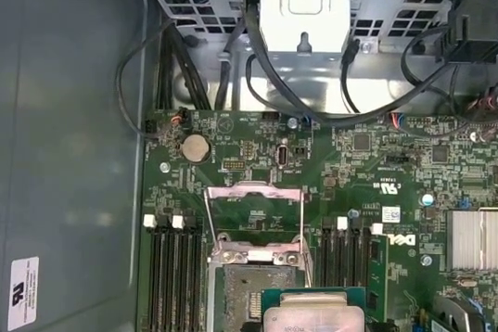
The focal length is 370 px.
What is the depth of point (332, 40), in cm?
19.4
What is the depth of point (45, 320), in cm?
17.6
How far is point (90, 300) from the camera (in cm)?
21.4
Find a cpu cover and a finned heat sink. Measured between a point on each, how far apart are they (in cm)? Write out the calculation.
Cpu cover: at (233, 192), depth ≈ 22.2 cm
Finned heat sink: at (481, 239), depth ≈ 25.5 cm
Difference in the image plane ≈ 17.1 cm
Depth difference = 25.5 − 22.2 = 3.3 cm
Total distance = √(difference in the image plane² + depth difference²) = √(17.1² + 3.3²) = 17.4 cm
